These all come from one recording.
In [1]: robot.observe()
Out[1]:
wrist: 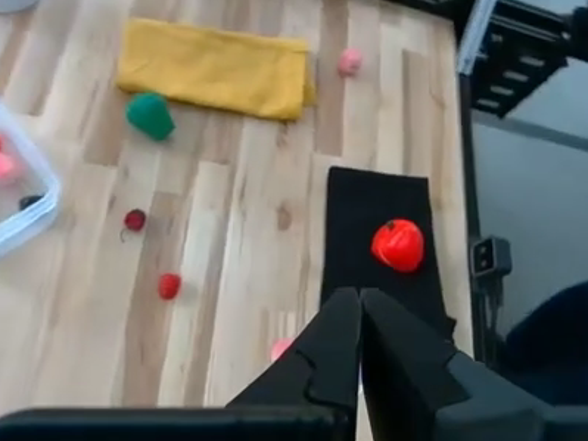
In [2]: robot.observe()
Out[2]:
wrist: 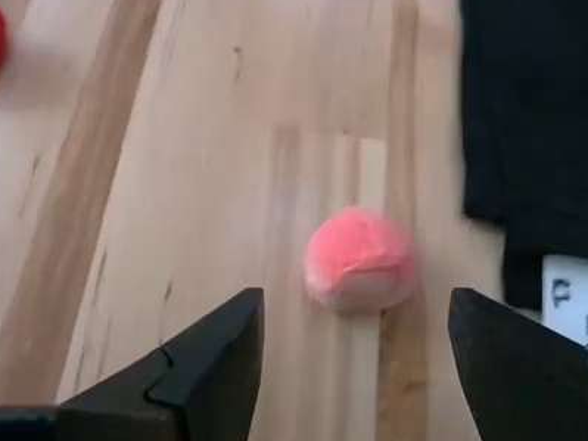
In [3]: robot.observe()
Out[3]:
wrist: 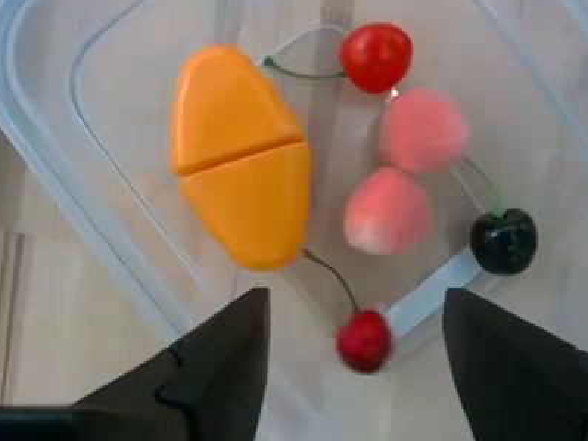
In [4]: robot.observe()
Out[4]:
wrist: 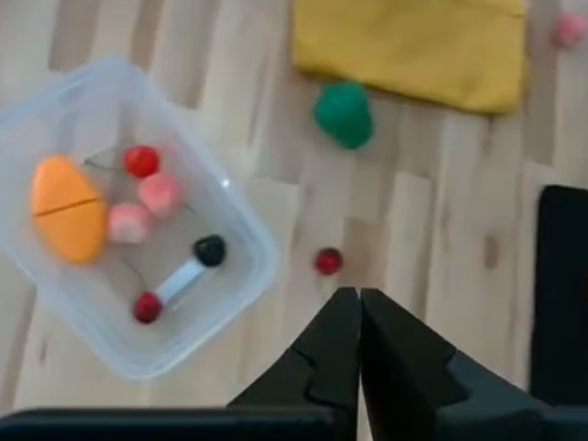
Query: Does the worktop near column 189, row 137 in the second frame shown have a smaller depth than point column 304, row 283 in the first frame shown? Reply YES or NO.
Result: YES
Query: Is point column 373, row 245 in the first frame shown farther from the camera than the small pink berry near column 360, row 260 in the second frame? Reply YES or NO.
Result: YES
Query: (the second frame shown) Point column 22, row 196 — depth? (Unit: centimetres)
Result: 15.2
